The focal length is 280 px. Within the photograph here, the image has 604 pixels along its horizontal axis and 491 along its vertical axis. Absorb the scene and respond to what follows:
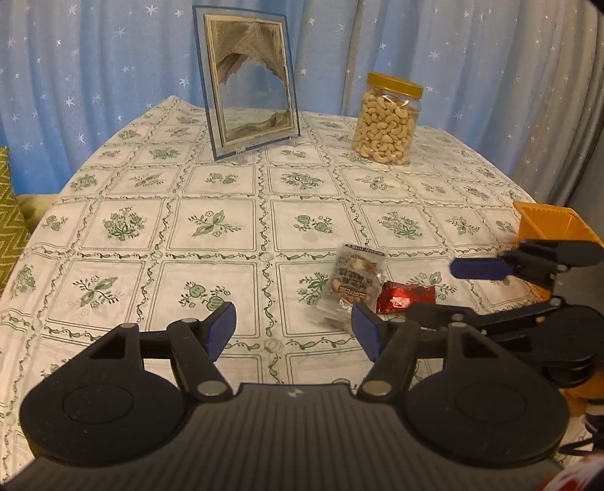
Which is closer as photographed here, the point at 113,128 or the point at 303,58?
the point at 303,58

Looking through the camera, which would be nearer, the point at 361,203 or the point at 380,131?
the point at 361,203

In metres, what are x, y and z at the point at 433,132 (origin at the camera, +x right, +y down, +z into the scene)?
(0.372, -0.287, 0.654)

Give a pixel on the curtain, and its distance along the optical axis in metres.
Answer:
(94, 64), 0.479 metres

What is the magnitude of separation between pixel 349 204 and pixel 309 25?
0.470m

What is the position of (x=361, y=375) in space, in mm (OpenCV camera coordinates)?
(45, 92, 172)

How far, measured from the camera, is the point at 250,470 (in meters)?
0.037

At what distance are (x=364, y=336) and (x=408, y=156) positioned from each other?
443mm

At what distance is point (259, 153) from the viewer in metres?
0.407

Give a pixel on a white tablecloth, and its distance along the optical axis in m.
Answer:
(211, 223), 0.273 m

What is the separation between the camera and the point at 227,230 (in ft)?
0.878

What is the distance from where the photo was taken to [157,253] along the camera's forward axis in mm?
234

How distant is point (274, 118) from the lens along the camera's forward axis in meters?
0.406

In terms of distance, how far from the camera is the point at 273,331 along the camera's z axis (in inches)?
7.59

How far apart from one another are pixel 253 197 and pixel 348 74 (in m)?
0.495

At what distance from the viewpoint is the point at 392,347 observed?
79 millimetres

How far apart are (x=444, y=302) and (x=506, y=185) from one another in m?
0.404

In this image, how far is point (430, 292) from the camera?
0.209m
